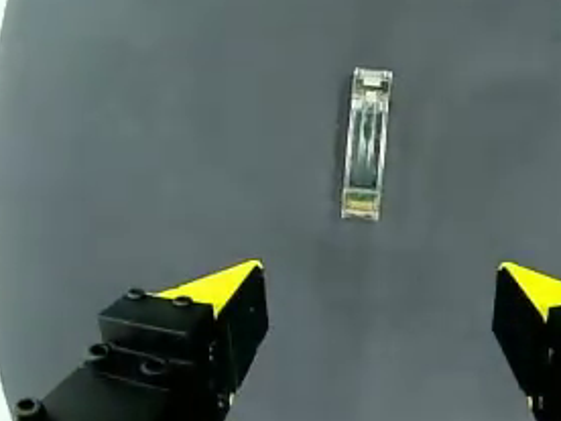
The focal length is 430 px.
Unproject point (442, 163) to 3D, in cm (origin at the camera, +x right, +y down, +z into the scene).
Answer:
(6.2, -1.7, 15.6)

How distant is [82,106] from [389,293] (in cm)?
15.8

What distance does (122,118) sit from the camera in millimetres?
179

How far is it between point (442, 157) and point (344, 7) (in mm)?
72

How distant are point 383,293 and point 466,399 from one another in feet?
0.214

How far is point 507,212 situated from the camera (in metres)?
0.153

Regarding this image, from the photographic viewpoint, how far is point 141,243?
0.184 m

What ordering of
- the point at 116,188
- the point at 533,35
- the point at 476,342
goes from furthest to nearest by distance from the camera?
the point at 116,188 > the point at 476,342 > the point at 533,35

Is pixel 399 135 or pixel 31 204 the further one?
pixel 31 204

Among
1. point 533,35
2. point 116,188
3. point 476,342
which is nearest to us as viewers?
point 533,35

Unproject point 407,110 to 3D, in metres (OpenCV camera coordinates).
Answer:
(0.049, -0.038, 0.156)

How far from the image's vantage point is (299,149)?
0.166 meters

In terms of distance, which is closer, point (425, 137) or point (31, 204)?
point (425, 137)

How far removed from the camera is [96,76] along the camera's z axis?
0.591ft

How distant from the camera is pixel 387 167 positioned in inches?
6.30

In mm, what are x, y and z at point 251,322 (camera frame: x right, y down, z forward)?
(-9, 30, 114)

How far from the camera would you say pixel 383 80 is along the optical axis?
15.4 centimetres

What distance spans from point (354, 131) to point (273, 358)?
10.2cm

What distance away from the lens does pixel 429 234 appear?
0.160 meters

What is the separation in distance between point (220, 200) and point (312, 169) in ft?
0.130

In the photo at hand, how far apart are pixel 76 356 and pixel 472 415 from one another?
19.3 cm

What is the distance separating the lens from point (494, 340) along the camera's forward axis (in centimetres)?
16.1

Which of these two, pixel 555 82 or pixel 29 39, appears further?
pixel 29 39
